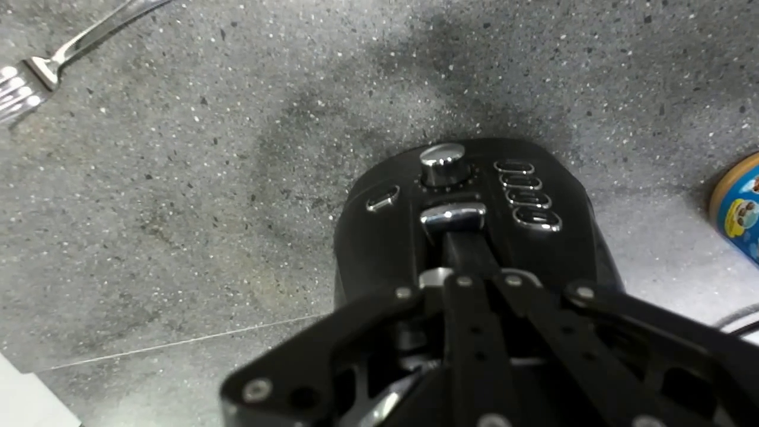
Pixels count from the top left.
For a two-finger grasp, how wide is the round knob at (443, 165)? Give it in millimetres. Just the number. 22
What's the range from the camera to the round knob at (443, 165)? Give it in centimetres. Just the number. 21.4
